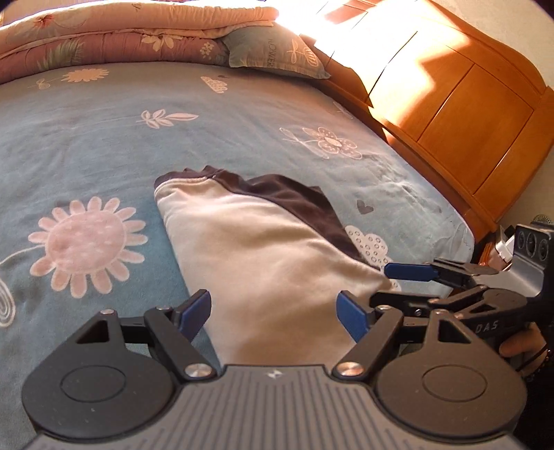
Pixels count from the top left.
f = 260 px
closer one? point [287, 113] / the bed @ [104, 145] The bed @ [104, 145] sits closer.
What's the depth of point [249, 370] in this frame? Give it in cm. It's roughly 6.2 centimeters from the lens.
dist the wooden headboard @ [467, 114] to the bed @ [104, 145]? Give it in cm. Roughly 93.8 centimeters in a straight line.
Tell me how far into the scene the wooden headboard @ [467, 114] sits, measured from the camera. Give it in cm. The depth is 57.1 centimeters.
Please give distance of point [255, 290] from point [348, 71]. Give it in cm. roughly 99.9 centimeters
